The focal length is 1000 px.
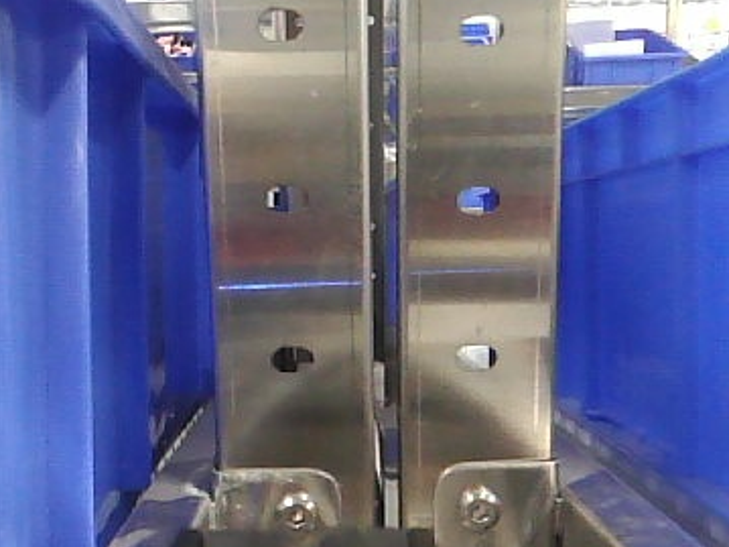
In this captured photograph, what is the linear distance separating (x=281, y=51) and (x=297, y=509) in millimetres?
143

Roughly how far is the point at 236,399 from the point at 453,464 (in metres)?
0.069

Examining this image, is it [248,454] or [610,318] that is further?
[610,318]

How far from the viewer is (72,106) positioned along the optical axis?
226 millimetres

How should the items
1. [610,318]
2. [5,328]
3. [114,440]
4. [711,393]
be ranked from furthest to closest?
[610,318] → [711,393] → [114,440] → [5,328]

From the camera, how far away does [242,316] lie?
0.303 metres

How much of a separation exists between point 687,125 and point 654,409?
0.335 ft

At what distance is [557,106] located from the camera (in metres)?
0.304

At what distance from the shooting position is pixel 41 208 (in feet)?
0.738

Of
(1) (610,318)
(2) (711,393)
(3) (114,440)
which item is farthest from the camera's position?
(1) (610,318)

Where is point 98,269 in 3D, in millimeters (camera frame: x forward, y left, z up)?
(266, 72, 1)

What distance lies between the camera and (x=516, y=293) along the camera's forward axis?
31.7 centimetres

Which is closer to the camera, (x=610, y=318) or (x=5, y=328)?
(x=5, y=328)

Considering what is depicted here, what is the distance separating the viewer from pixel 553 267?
12.19 inches

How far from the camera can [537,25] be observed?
0.291 meters

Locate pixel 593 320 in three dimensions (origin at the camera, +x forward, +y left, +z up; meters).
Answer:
(0.465, -0.103, -0.021)

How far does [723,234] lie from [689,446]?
0.072 m

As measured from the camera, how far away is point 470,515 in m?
0.317

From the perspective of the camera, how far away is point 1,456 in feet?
0.706

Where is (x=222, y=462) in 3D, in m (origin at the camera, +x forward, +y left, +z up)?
(0.309, 0.044, -0.059)

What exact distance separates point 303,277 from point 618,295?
5.78 inches

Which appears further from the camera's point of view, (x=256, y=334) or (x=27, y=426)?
(x=256, y=334)

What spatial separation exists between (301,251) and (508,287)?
0.216 feet
